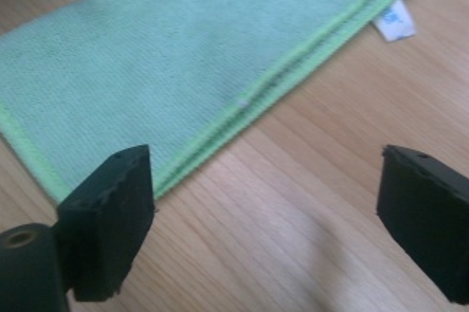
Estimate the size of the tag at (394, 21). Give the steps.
True size ≈ 2.2 cm
Endpoints: (386, 9), (405, 38)
Apparent size = √((405 - 386)² + (38 - 9)²) = 35 px
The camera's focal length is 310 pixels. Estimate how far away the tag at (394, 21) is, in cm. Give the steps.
Distance = focal length × true size / apparent size = 310 × 2.2 / 35 = 19.5 cm
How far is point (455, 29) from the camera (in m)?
0.19
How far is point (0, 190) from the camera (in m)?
0.14
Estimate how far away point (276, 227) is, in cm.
13.0
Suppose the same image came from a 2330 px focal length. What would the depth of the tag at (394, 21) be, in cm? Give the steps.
Distance = focal length × true size / apparent size = 2330 × 2.2 / 35 = 146.5 cm
